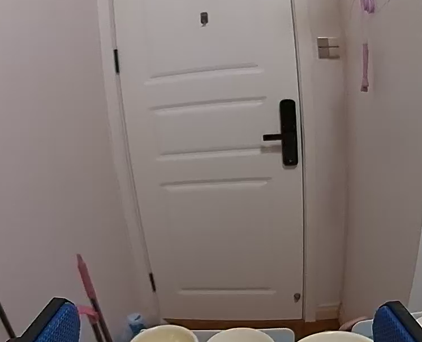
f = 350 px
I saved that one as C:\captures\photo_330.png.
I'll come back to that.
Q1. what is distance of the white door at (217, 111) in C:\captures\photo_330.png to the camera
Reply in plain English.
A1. Close to 1.35 m.

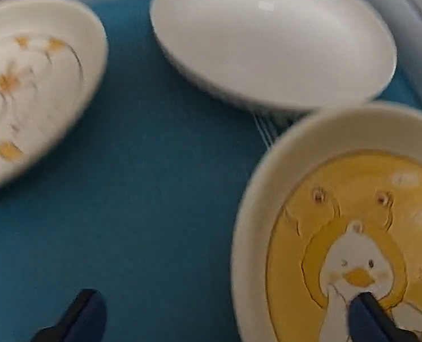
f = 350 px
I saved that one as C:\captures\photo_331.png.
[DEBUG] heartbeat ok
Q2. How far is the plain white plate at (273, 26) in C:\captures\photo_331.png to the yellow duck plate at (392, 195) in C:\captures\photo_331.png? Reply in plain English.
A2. Estimated: 0.17 m.

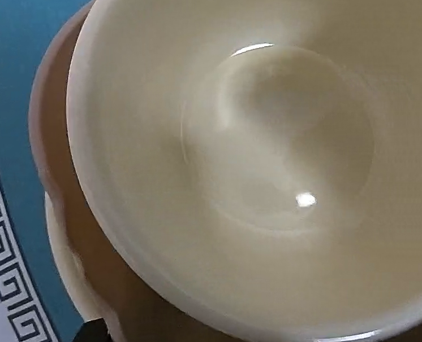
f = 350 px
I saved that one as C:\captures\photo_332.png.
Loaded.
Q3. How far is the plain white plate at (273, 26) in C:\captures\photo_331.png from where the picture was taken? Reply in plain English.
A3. Approximately 0.28 m.

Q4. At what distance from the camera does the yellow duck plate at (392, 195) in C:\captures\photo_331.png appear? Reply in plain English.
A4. Its depth is about 0.21 m.

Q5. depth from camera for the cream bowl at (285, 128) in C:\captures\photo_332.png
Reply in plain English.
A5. I'd estimate 0.14 m.

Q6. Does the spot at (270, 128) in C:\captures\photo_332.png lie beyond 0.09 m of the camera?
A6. yes

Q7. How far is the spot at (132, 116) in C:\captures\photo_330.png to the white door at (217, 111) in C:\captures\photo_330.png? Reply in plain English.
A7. About 0.35 m, straight-line.

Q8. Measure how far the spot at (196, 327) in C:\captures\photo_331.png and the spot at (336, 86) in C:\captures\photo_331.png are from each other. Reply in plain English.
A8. Straight line: 0.20 m.

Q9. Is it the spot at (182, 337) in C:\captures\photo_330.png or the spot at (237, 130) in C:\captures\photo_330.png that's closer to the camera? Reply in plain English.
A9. The nearer one is the spot at (182, 337) in C:\captures\photo_330.png.

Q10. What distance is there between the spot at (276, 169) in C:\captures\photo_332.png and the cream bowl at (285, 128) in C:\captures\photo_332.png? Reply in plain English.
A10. ~0.02 m

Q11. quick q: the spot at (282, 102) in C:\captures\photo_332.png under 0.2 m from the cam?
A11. yes

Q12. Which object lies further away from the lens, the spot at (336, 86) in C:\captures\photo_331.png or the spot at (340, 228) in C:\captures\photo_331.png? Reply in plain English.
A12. The spot at (336, 86) in C:\captures\photo_331.png is deeper.

